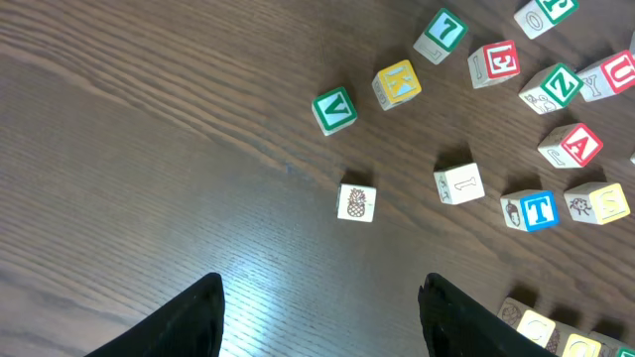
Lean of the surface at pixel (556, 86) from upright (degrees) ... 88
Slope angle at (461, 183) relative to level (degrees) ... 2
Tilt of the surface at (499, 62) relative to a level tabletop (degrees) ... 1
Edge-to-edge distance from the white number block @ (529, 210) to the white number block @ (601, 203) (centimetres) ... 2.9
